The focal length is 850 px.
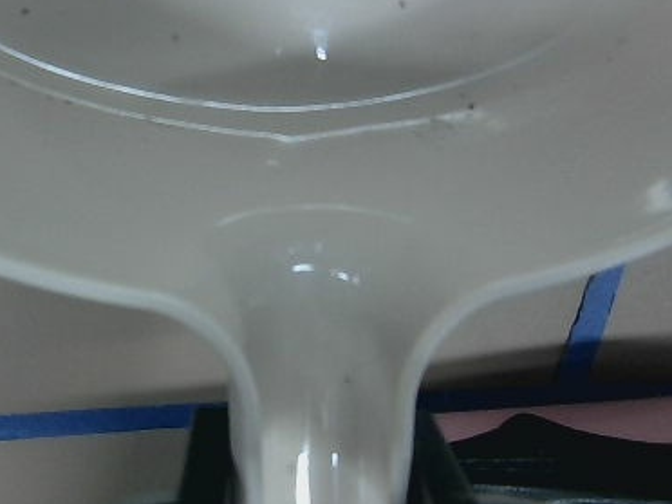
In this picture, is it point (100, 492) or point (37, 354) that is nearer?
point (37, 354)

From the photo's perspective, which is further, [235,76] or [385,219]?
[235,76]

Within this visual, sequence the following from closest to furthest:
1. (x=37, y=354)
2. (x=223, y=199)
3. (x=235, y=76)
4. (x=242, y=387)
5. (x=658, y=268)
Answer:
(x=242, y=387) → (x=223, y=199) → (x=235, y=76) → (x=37, y=354) → (x=658, y=268)

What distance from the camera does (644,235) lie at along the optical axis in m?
0.140

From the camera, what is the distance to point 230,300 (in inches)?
5.38

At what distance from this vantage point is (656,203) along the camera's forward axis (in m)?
0.143

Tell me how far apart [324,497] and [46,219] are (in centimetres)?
6.4

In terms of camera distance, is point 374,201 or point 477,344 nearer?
point 374,201

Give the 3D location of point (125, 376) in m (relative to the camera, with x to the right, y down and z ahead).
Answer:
(-0.060, 0.036, 0.236)

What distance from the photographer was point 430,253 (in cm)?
14.4

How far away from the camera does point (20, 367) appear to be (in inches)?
8.95

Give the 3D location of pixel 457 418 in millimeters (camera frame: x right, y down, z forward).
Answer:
(37, 50, 261)

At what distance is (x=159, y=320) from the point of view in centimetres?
22.9

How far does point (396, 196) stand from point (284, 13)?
0.056m

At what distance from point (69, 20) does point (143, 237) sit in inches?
2.51

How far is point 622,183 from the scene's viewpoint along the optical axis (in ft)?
0.485

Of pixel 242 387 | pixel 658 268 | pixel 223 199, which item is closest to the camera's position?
pixel 242 387

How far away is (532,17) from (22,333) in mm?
150

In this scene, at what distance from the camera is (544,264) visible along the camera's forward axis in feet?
0.459

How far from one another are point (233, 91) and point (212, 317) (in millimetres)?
71

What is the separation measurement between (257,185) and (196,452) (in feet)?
0.167

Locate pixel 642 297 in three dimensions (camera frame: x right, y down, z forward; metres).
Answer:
(0.090, 0.013, 0.260)

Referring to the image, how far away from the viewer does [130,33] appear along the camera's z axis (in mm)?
179
